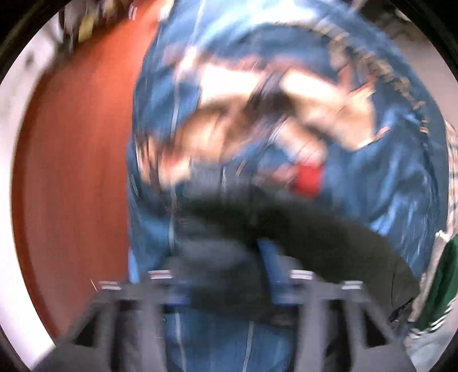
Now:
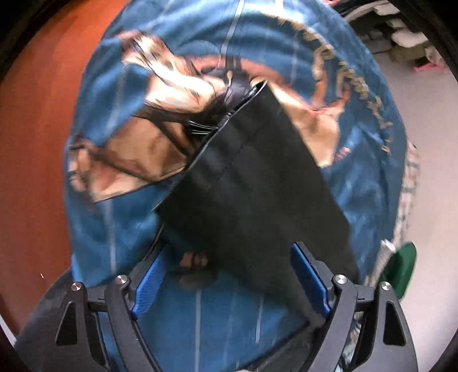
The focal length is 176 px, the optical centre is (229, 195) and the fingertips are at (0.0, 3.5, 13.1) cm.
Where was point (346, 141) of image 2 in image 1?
[382, 122]
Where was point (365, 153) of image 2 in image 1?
[404, 135]
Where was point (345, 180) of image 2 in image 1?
[389, 161]
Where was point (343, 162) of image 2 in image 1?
[384, 143]
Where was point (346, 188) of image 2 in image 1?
[392, 169]
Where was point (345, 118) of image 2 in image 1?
[377, 100]
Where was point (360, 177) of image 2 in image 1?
[404, 159]
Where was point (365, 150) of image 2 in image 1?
[404, 131]
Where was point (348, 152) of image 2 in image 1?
[387, 133]
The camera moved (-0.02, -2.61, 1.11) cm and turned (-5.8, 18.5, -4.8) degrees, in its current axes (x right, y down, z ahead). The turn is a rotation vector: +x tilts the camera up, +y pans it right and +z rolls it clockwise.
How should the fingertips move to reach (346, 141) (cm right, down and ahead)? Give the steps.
Match in image 1: (382, 122)
Lens distortion: too large to triangulate
Estimated depth ≈ 17.8 cm
Right of the camera ≈ 14.7 cm
Down from the camera ≈ -6.8 cm
Offset = (right, down, depth) - fingertips = (14.7, -6.8, 17.8) - (0.0, 3.5, 13.1) = (14.7, -10.3, 4.7) cm
Between the fingers? no
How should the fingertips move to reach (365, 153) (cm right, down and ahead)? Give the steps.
Match in image 1: (404, 135)
Lens distortion: too large to triangulate
Estimated depth ≈ 22.1 cm
Right of the camera ≈ 22.6 cm
Down from the camera ≈ -6.9 cm
Offset = (right, down, depth) - fingertips = (22.6, -6.9, 22.1) - (0.0, 3.5, 13.1) = (22.6, -10.4, 9.0) cm
Between the fingers? no
